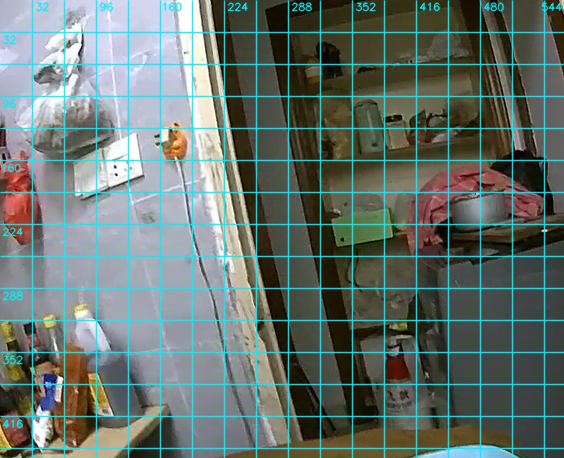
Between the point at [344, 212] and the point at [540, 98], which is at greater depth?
The point at [344, 212].
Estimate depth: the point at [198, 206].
0.834 metres.
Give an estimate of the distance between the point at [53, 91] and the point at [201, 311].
0.556 metres.
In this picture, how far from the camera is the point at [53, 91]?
0.818 metres.
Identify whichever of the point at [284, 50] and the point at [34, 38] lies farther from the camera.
The point at [284, 50].
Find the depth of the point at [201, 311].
0.845 metres.
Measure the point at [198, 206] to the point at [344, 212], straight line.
1.287 metres.
